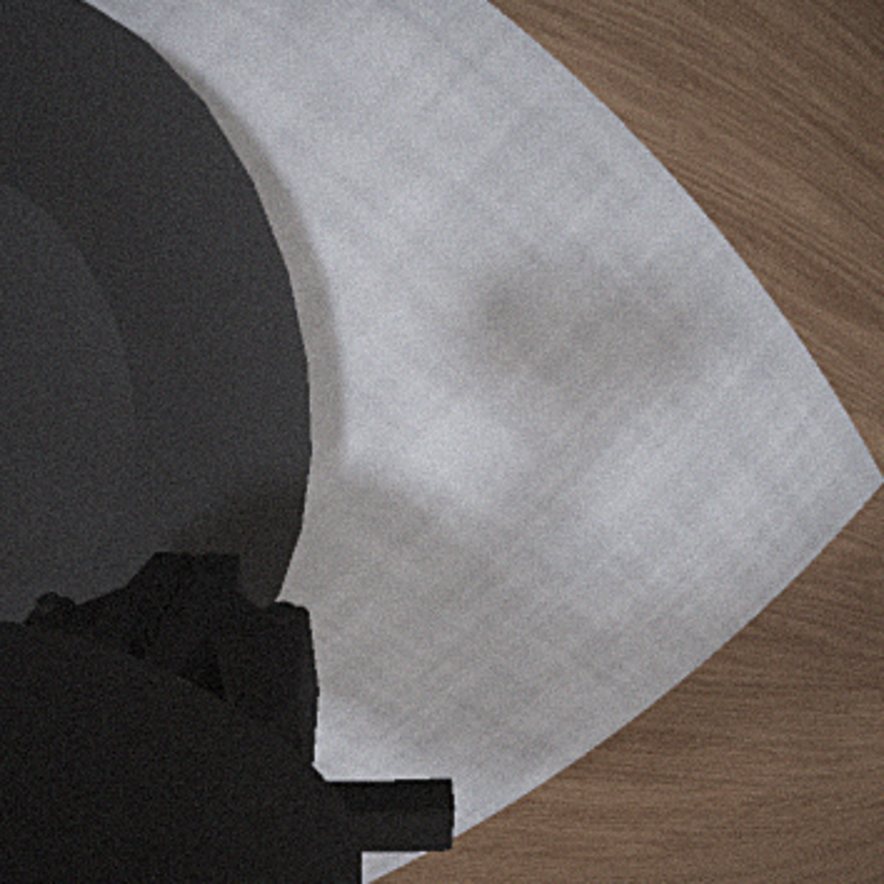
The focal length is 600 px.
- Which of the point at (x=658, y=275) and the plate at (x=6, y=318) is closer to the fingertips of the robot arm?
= plate
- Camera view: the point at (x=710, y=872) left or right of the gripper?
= right
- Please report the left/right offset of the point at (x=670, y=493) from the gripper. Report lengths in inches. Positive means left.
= -4.5
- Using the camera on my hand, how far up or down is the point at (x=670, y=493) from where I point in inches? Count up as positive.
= +0.2
